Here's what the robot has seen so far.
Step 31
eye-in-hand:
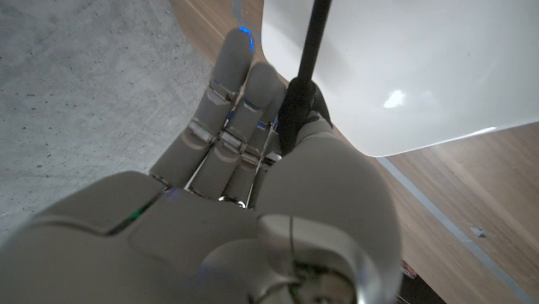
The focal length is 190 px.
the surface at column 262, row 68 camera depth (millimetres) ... 98
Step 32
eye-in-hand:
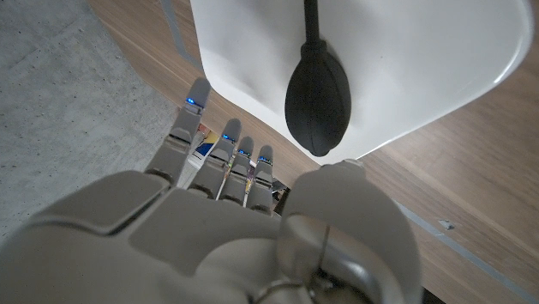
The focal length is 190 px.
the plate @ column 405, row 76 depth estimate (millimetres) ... 121
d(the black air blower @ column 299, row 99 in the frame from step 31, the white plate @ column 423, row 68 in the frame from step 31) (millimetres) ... 106
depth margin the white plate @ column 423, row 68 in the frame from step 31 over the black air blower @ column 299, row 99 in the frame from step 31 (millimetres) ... 34
